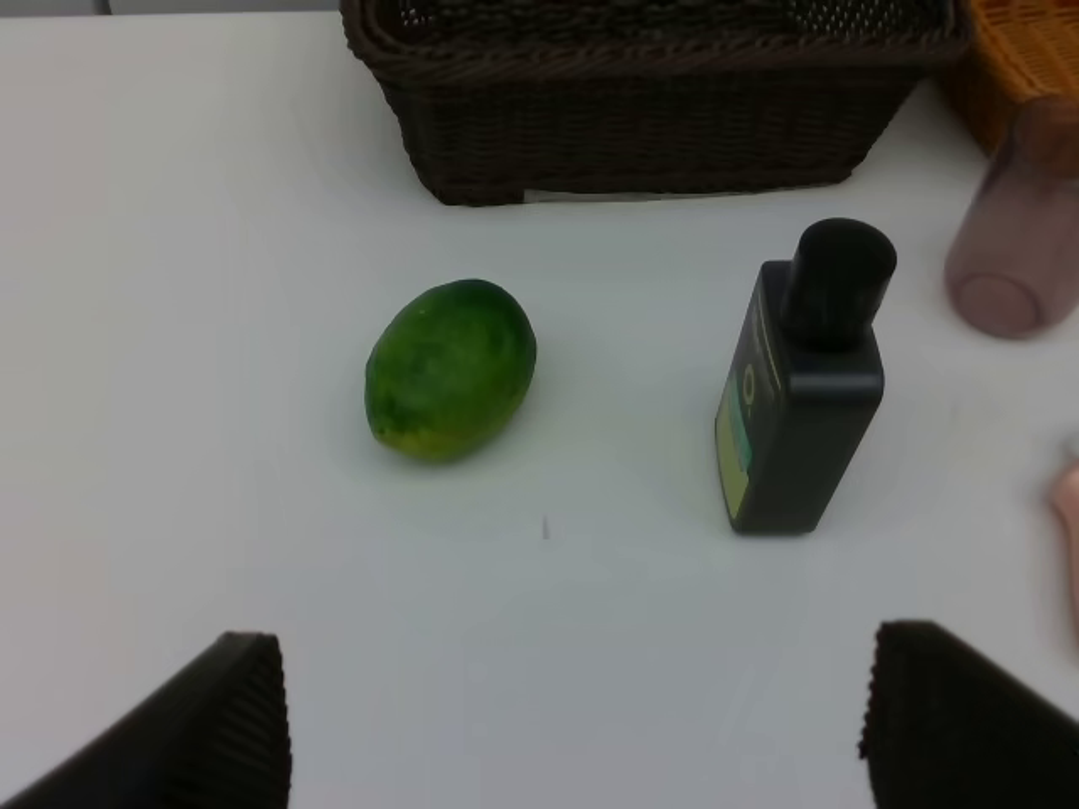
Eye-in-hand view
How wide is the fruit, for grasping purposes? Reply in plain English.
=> Side to side, the width of the fruit is about 2.5 inches.
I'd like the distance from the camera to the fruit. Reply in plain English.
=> The fruit lies at roughly 15.4 inches from the camera.
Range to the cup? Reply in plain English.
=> Measured from the camera, the cup is 17.9 inches away.
